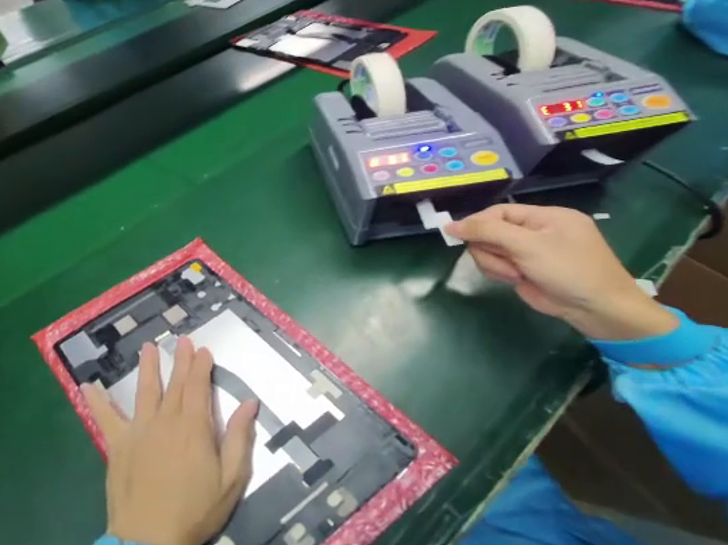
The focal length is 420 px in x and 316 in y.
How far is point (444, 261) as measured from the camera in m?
0.443

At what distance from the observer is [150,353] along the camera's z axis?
34.3 centimetres

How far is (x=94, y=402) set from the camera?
315 mm

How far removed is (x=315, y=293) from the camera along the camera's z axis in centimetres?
40.4

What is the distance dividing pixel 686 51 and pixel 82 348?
0.817 m

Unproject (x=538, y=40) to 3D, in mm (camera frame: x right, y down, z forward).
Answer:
(146, -257, 371)

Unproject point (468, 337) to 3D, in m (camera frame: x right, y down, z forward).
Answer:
(0.071, 0.060, 0.395)

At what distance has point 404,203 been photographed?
0.340 m

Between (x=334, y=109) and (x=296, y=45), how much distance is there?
0.405 m

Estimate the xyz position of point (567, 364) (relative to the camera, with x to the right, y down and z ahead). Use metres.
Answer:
(0.131, 0.077, 0.392)

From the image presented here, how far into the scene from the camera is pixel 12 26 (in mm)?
2863

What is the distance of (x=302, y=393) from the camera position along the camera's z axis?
35.3cm

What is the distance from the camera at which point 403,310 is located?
40.4 cm

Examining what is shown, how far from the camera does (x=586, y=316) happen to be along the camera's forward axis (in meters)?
0.314
